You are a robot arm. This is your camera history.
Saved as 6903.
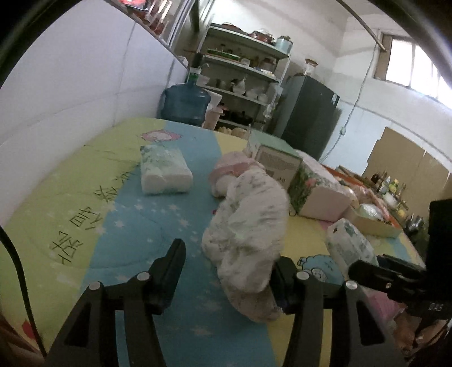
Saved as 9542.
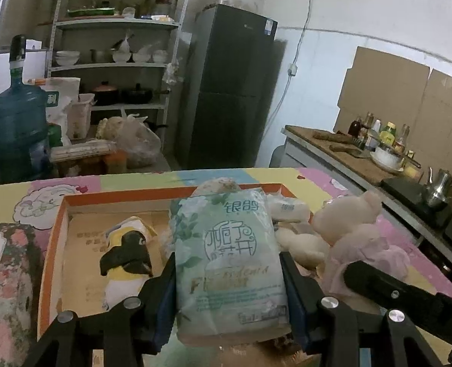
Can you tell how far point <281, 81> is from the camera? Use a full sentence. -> From the viewpoint of this photo, point <281, 81> is 189.4 cm away.
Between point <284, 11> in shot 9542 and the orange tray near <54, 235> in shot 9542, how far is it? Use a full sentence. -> The Euclidean distance from the orange tray near <54, 235> in shot 9542 to point <284, 11> in shot 9542 measures 235.5 cm.
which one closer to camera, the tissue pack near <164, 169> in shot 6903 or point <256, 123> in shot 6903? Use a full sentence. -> In the depth comparison of the tissue pack near <164, 169> in shot 6903 and point <256, 123> in shot 6903, the closer one is the tissue pack near <164, 169> in shot 6903.
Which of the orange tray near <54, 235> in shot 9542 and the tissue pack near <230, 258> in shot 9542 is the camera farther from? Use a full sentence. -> Looking at the orange tray near <54, 235> in shot 9542 and the tissue pack near <230, 258> in shot 9542, the one further back is the orange tray.
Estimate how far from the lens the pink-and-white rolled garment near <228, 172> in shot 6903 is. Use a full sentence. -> The pink-and-white rolled garment near <228, 172> in shot 6903 lies at roughly 16.8 cm from the camera.
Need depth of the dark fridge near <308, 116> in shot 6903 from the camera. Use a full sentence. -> The dark fridge near <308, 116> in shot 6903 lies at roughly 168.5 cm from the camera.
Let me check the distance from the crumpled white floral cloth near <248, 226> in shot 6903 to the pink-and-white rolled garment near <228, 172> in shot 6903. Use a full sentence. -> From the crumpled white floral cloth near <248, 226> in shot 6903 to the pink-and-white rolled garment near <228, 172> in shot 6903 it is 8.5 cm.
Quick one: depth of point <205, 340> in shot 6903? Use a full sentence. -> Point <205, 340> in shot 6903 sits 7.6 cm from the camera.
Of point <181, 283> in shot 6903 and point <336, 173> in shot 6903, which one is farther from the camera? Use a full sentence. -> Seen from the camera, of point <336, 173> in shot 6903 and point <181, 283> in shot 6903 the further one is point <336, 173> in shot 6903.
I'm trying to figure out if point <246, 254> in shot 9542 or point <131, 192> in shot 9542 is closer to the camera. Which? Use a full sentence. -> Comparing point <246, 254> in shot 9542 with point <131, 192> in shot 9542, the nearer to the camera is point <246, 254> in shot 9542.
